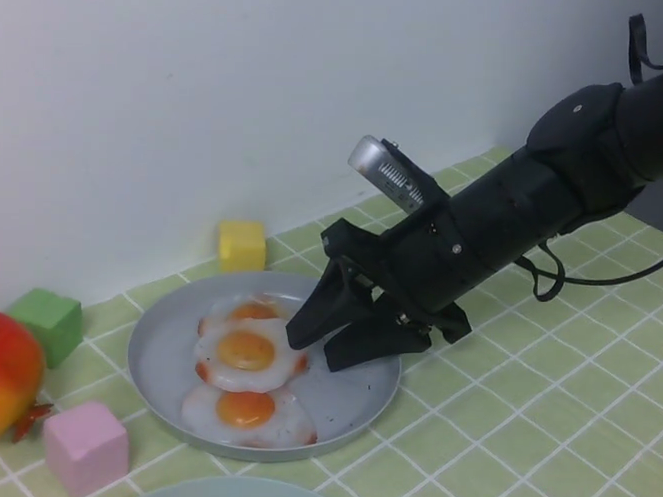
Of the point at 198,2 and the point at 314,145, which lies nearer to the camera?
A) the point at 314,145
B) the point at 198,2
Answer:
B
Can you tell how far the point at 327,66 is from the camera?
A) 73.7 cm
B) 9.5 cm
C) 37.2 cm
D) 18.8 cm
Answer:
A
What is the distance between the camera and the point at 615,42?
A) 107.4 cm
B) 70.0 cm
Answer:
A
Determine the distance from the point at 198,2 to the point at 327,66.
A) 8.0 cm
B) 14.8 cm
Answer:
B
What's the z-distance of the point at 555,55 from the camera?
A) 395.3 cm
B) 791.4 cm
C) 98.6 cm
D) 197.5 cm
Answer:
C
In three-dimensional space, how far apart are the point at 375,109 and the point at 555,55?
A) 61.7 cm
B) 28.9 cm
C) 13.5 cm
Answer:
B
